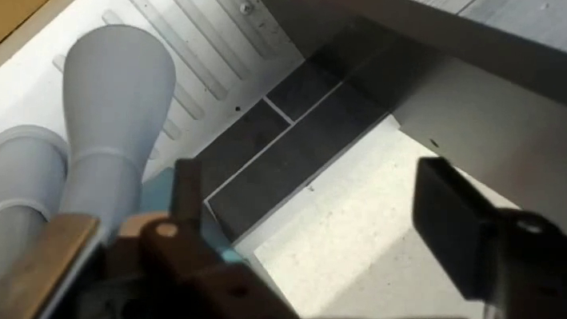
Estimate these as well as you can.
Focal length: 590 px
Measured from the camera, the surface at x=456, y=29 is 16.0 centimetres away.
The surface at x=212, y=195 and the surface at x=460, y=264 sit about 17.3 centimetres from each other.
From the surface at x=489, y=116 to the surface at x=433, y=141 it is 7.5 centimetres.
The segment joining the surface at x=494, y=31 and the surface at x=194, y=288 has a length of 10.1 centimetres.
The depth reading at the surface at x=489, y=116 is 16.7 centimetres.
